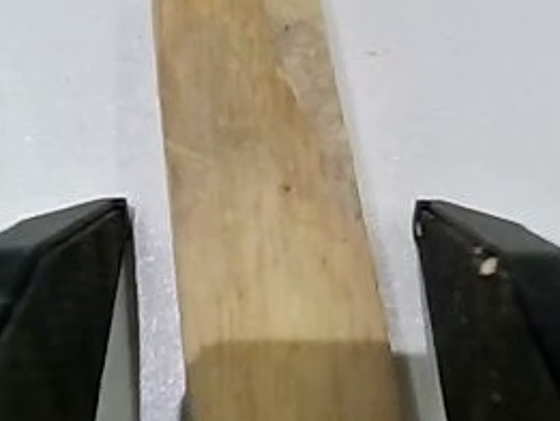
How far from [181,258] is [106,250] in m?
0.011

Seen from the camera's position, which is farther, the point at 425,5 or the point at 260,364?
the point at 425,5

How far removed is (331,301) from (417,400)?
0.024 m

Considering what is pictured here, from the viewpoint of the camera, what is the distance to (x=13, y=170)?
110mm

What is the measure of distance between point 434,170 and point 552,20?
1.50 inches

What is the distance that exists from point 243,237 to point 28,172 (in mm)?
42

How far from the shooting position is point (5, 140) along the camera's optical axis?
0.111 metres

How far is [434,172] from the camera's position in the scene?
112 mm

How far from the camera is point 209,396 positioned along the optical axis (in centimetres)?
8.7

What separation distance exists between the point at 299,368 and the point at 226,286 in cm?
1.5

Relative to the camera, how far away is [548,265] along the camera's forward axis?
72 mm

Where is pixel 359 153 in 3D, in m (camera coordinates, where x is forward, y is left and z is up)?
(0.113, -0.014, 0.010)

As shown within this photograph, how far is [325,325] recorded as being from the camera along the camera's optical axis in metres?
0.089

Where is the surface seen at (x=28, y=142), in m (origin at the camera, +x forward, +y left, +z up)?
(0.111, 0.043, 0.012)

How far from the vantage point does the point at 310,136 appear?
98 mm

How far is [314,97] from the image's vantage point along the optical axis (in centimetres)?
9.9

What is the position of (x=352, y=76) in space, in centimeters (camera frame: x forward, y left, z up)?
(11.7, -1.3, 2.4)

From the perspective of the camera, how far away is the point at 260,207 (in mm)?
95
